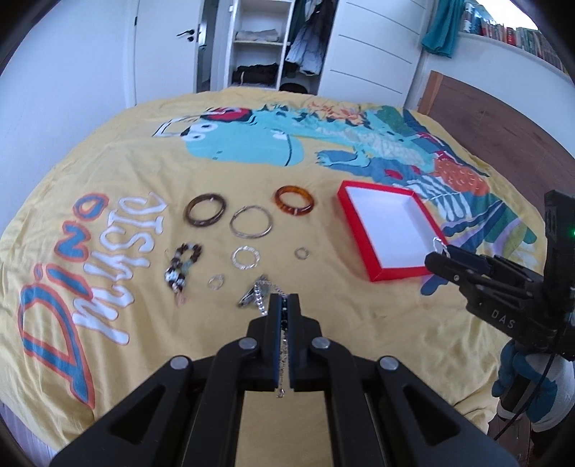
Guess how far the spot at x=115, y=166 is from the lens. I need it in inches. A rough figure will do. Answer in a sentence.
The spot at x=115, y=166 sits 16 inches from the camera.
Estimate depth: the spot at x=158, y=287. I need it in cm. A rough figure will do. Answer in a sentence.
From where the picture was taken, the spot at x=158, y=287 is about 25 centimetres away.
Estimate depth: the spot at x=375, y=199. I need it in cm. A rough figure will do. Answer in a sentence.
The z-distance from the camera to the spot at x=375, y=199 is 45 centimetres.
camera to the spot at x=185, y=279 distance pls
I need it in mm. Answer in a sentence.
The z-distance from the camera to the spot at x=185, y=279 is 275 millimetres.
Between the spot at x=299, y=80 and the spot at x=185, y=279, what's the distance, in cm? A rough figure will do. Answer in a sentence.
The segment joining the spot at x=299, y=80 and the spot at x=185, y=279 has a length of 204 centimetres.
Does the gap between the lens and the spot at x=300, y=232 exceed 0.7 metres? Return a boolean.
False
